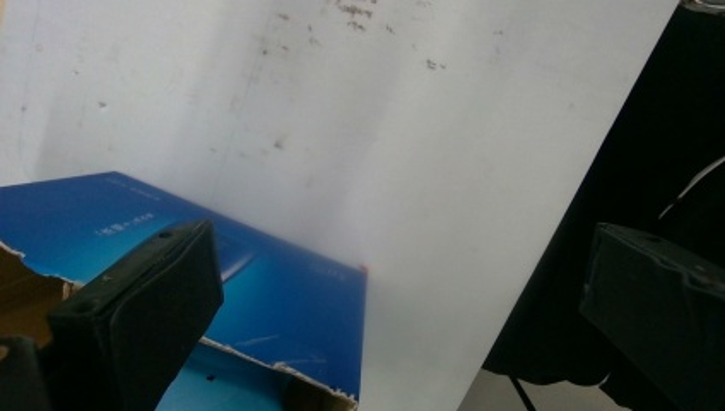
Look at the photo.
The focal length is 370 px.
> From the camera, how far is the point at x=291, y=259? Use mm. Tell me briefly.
I'd say 306 mm.
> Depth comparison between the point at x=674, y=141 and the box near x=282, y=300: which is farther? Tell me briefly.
The point at x=674, y=141 is more distant.
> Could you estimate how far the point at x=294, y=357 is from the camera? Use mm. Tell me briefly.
The camera is 195 mm from the point at x=294, y=357.
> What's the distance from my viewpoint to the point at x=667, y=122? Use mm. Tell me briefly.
That's 323 mm.
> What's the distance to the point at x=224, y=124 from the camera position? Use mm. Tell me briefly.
I'd say 319 mm.
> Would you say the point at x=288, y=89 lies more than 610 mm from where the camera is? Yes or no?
no
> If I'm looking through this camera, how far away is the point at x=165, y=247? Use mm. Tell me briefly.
Looks like 76 mm.
